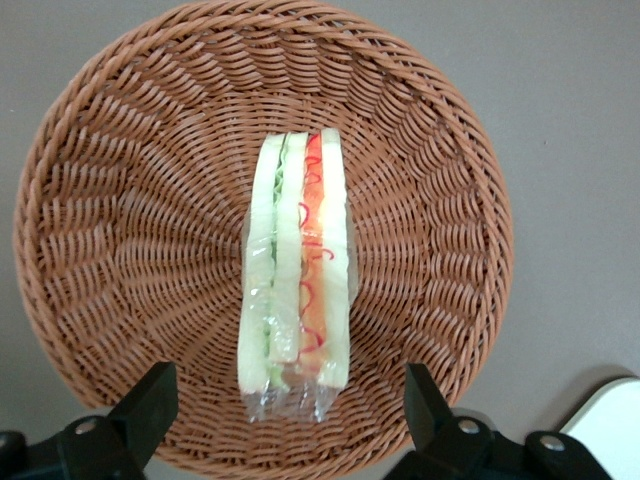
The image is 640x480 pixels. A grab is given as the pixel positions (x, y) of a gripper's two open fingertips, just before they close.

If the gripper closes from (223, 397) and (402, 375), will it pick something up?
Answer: No

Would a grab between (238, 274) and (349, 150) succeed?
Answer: No

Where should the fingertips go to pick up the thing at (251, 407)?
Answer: [[221, 270], [376, 254]]

